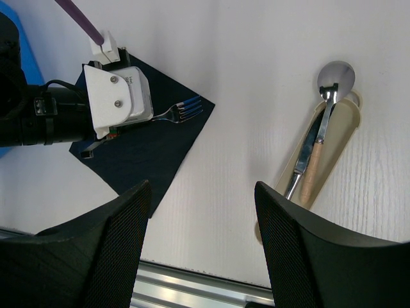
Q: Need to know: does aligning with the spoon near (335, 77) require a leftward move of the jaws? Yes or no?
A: No.
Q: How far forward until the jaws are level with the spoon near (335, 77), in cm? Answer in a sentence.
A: Looking down the gripper's axis, the fingertips are behind the spoon near (335, 77) by 16.7 centimeters.
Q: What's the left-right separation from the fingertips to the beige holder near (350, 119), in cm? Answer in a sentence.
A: The horizontal offset in the image from the tool tip to the beige holder near (350, 119) is 16.7 centimeters to the right.
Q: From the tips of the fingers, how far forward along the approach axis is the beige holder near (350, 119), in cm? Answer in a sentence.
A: Along the tool axis, the beige holder near (350, 119) sits beyond the tool tip by 13.0 centimeters.
